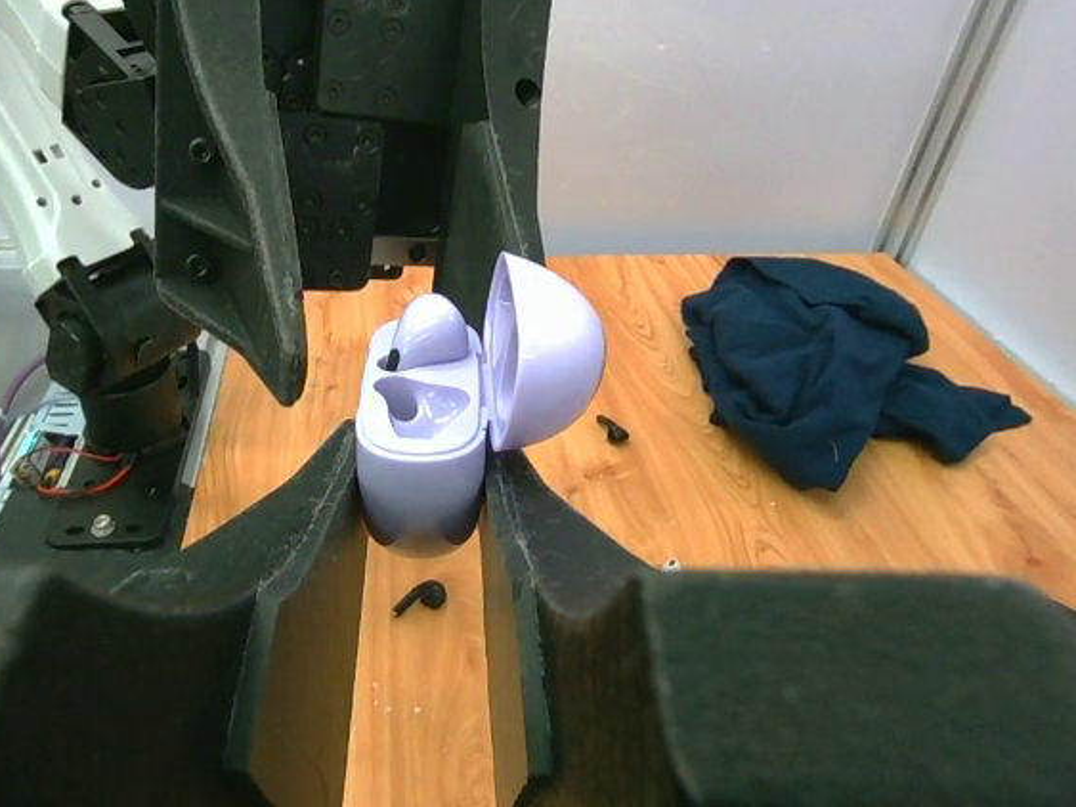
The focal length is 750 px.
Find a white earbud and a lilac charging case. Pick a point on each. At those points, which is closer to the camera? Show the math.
White earbud: pixel (432, 333), depth ≈ 12.8 cm
Lilac charging case: pixel (526, 377), depth ≈ 10.8 cm
Depths: 10.8 < 12.8
Closer: lilac charging case
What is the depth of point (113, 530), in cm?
45.6
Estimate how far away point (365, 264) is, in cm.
21.6
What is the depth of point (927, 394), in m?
0.569
